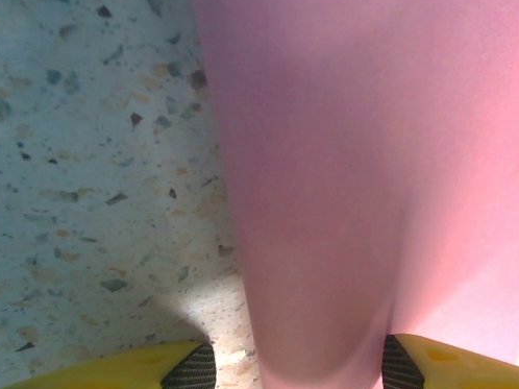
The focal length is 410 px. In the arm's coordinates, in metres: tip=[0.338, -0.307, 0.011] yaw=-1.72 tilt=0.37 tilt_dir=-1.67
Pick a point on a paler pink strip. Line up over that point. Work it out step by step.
Paler pink strip: pixel (398, 93)
Going straight down, the gripper lands at: (291, 350)
Gap right in the picture ≈ 0.022 m
Gap up in the picture ≈ 0.057 m
Picture right, in the arm's axes = (cos(yaw), sin(yaw)) = (cos(-1.72), sin(-1.72)) = (-0.149, -0.989)
Picture up, in the arm's axes = (-sin(yaw), cos(yaw)) = (0.989, -0.149)
Move = gap right × picture right + gap up × picture up = 0.022 × (-0.149, -0.989) + 0.057 × (0.989, -0.149) = (0.053, -0.030) m
New position = tip + move = (0.338, -0.307) + (0.053, -0.030) = (0.391, -0.337) m
Distance to move = √(0.053² + (-0.030)²) = 0.061 m
Lined up to begin with (within 0.02 m)? 0.061 ≥ 0.02, so no
